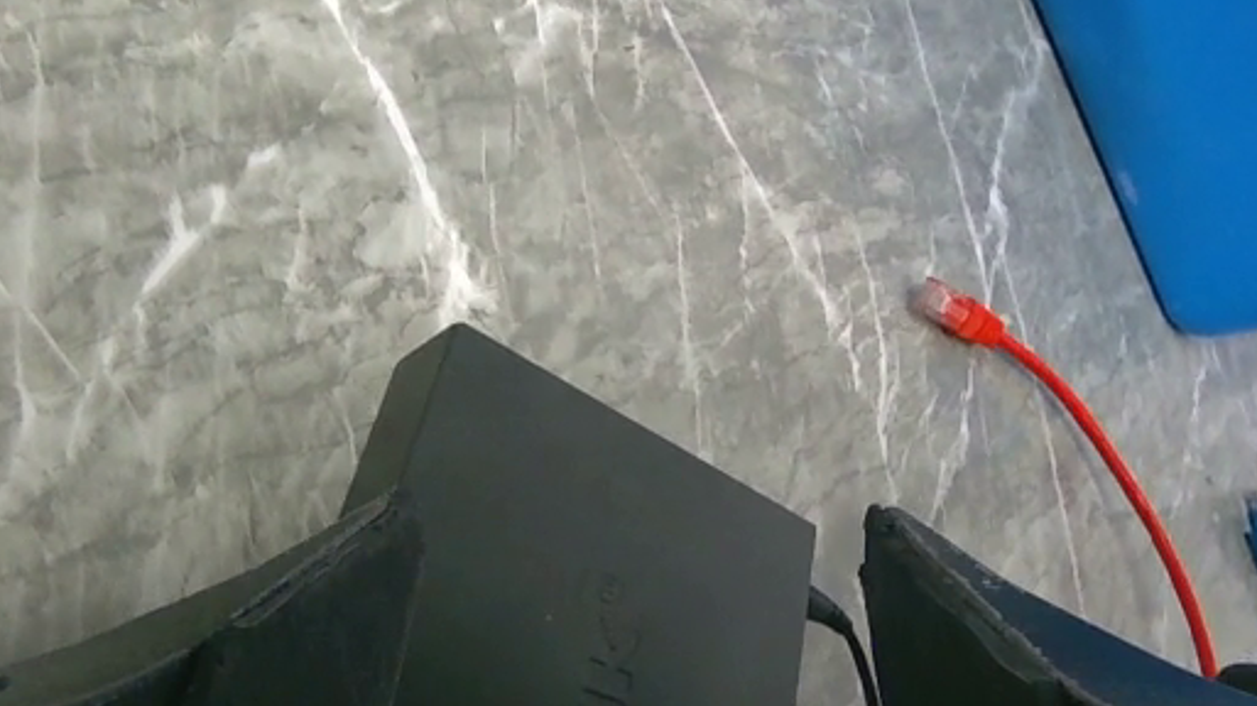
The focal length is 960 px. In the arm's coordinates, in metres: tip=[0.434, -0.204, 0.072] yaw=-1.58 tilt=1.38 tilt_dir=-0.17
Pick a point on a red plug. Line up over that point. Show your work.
Red plug: pixel (951, 310)
Where the gripper would land: (533, 563)
Gap right in the image ≈ 0.170 m
Gap up in the image ≈ 0.129 m
Image right, in the arm's axes = (cos(yaw), sin(yaw)) = (cos(-1.58), sin(-1.58)) = (-0.009, -1.000)
Image up, in the arm's axes = (-sin(yaw), cos(yaw)) = (1.000, -0.009)
Move = gap right * image right + gap up * image up = 0.170 * (-0.009, -1.000) + 0.129 * (1.000, -0.009) = (0.127, -0.171) m
Goal = tip + move = (0.434, -0.204) + (0.127, -0.171) = (0.561, -0.375) m
Length of the move = sqrt(0.127^2 + (-0.171)^2) = 0.213 m
Already lined up (within 0.02 m)? 0.213 >= 0.02, so no
